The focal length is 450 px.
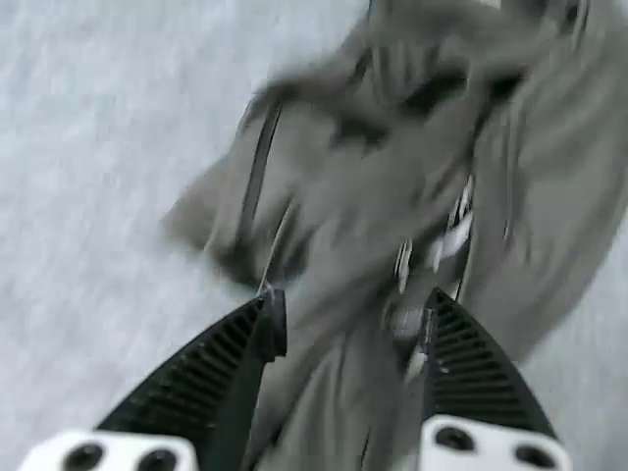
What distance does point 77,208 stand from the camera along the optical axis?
223 mm

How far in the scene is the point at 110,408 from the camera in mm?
224

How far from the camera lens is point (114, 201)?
8.81 inches

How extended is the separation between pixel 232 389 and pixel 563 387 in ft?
0.73

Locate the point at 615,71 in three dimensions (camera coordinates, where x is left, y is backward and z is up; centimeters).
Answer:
(-15.8, -22.4, 8.0)

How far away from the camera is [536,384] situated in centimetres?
24.1

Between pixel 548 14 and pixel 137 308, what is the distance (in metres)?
0.26

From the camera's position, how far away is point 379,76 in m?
0.22

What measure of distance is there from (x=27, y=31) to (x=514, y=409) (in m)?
0.26

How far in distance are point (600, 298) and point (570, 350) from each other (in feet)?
0.11

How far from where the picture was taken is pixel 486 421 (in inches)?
3.17

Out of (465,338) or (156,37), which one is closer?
(465,338)

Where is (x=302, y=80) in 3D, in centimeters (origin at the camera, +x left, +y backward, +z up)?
(0.0, -22.6, 7.6)

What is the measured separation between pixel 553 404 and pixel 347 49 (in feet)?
0.72

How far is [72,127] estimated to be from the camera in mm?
225

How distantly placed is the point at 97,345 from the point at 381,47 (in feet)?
0.67

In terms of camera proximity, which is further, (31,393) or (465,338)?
(31,393)

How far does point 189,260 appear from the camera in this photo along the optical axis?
0.741 feet

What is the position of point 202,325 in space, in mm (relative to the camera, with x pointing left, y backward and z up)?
(51, -227, -48)

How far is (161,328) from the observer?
0.740ft

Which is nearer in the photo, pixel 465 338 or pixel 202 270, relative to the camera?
pixel 465 338
